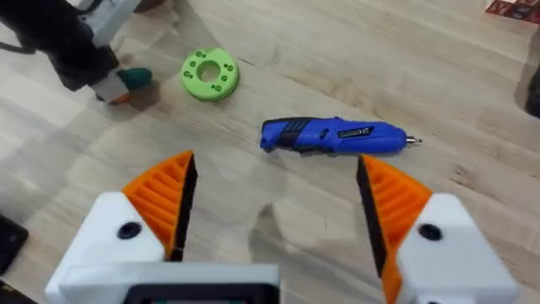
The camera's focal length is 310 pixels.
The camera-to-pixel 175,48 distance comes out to 20.4 inches.
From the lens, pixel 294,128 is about 17.1 inches away.
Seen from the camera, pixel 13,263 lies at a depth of 17.4 inches.
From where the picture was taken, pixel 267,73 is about 19.6 inches away.
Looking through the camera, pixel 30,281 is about 17.1 inches away.
